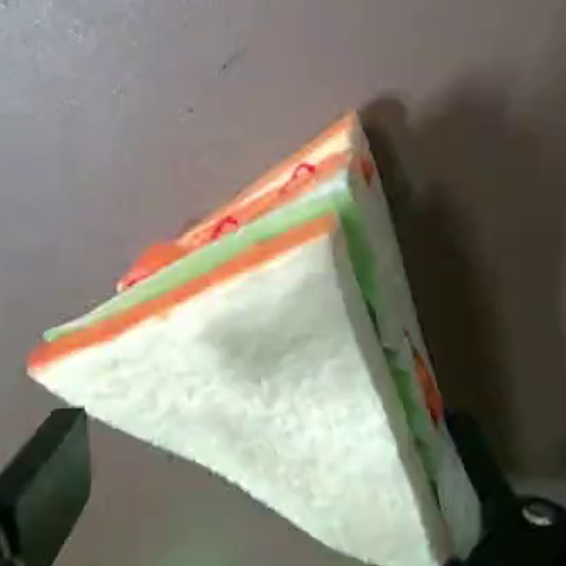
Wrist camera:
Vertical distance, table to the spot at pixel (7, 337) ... 0.0 inches
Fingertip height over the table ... 2.2 inches
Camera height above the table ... 5.8 inches
